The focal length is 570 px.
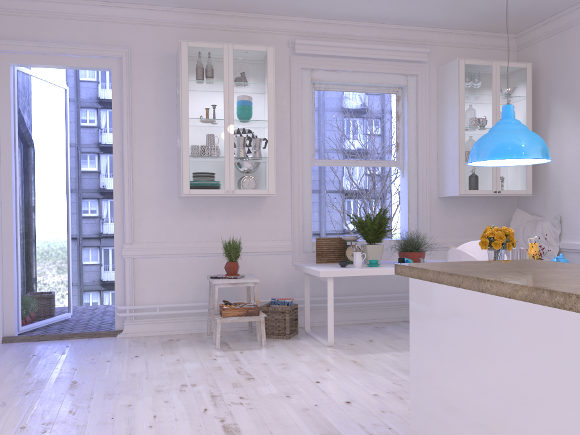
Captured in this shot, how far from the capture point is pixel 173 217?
5178 mm

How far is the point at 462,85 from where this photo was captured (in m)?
5.50

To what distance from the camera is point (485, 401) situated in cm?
175

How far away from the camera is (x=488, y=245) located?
3.97 m

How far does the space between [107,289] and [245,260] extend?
3.68 metres

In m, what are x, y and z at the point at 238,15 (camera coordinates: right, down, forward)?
(-0.47, -1.85, 5.28)

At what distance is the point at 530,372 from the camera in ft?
5.10

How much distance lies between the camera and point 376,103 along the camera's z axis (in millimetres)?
5859

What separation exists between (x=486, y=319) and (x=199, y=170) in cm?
346

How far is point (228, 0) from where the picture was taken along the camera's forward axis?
4993mm

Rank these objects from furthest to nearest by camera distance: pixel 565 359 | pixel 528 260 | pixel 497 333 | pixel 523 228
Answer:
pixel 523 228
pixel 528 260
pixel 497 333
pixel 565 359

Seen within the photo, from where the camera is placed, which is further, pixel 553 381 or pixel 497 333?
pixel 497 333

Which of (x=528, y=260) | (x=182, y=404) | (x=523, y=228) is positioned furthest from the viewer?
(x=523, y=228)

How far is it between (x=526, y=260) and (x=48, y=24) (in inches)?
172

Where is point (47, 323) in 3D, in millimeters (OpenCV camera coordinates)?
(-2370, 1043, 5533)

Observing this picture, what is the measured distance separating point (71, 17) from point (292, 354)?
343 centimetres

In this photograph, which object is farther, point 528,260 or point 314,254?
point 314,254

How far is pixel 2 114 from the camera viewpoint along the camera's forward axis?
486 cm

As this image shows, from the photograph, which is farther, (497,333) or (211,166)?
(211,166)

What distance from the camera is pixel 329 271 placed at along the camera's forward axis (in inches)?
177

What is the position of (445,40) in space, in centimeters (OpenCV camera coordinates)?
(159, -180, 589)

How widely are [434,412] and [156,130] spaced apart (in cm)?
383

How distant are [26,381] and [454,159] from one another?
163 inches
